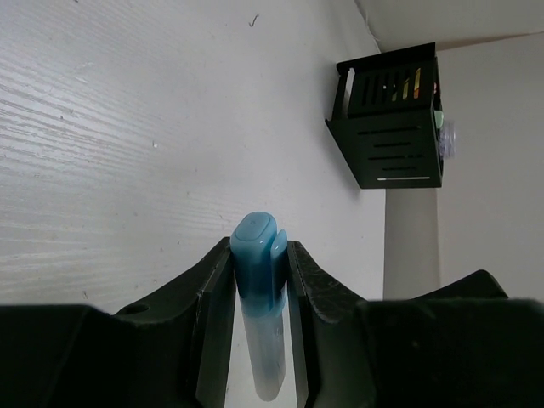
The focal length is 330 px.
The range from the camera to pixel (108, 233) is 179 mm.
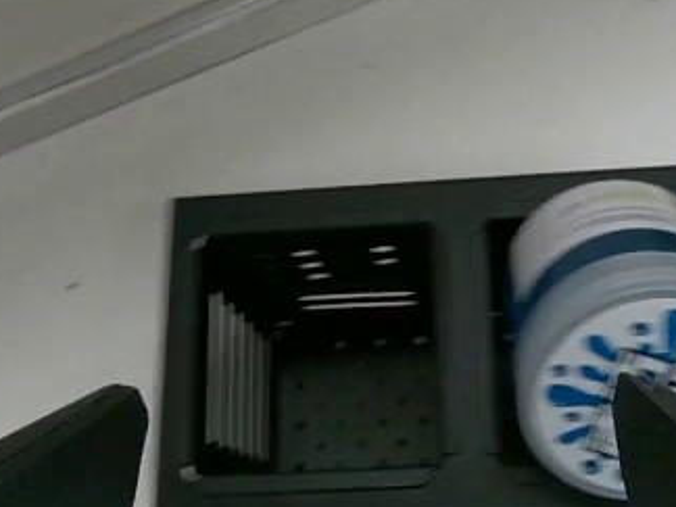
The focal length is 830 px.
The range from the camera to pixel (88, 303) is 415 mm.
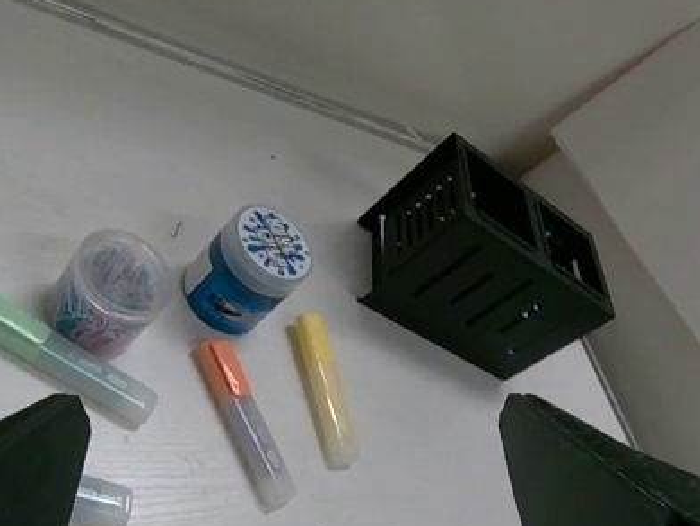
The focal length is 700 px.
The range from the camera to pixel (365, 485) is 499 mm.
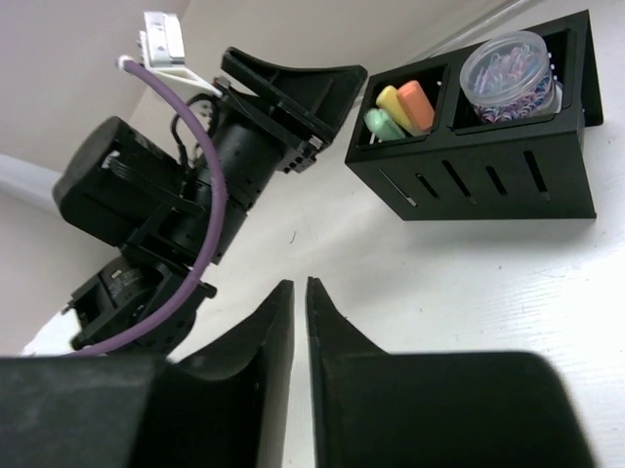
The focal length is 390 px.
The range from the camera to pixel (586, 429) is 279 mm.
